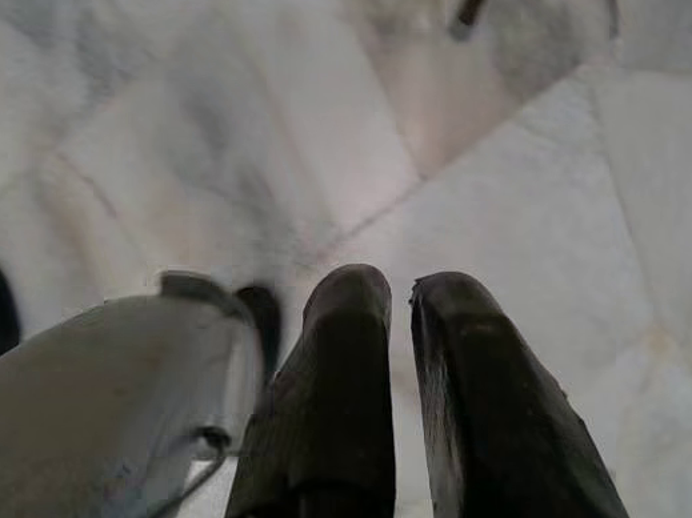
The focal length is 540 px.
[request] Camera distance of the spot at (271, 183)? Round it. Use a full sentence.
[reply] The distance between the lens and the spot at (271, 183) is 62 centimetres.
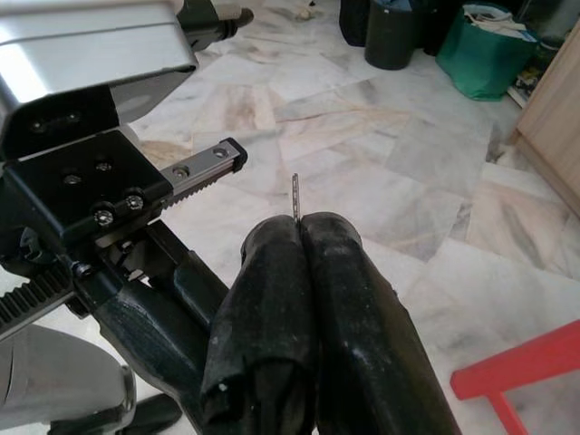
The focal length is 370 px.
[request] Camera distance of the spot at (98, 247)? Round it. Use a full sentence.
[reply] The distance between the lens and the spot at (98, 247) is 11 centimetres.
